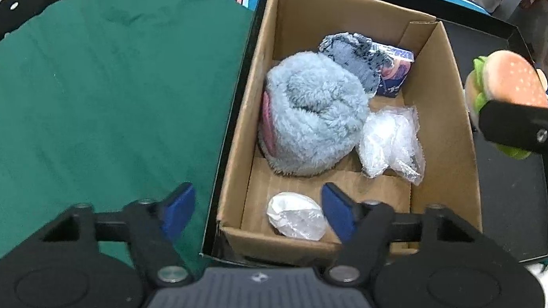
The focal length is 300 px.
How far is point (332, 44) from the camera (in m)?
0.23
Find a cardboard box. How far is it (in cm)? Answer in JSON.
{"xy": [301, 13], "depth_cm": 23.3}
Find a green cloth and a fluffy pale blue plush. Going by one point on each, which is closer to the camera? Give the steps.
Green cloth: pixel (103, 102), depth ≈ 27.3 cm
Fluffy pale blue plush: pixel (318, 104), depth ≈ 19.0 cm
Depths: 19.0 < 27.3
Answer: fluffy pale blue plush
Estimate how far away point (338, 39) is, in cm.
22.5
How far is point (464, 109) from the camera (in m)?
0.16
